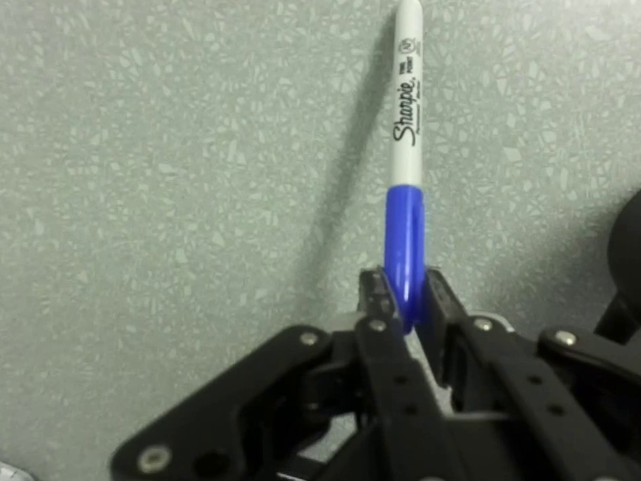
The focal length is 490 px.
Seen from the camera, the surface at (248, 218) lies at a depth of 245 millimetres.
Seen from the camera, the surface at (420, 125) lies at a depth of 190 millimetres.
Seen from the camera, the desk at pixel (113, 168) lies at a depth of 243 millimetres.
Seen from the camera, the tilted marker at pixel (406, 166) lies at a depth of 182 millimetres.
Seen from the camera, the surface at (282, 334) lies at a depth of 122 millimetres.
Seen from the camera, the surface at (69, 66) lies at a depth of 232 millimetres.
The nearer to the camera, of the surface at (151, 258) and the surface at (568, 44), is the surface at (568, 44).
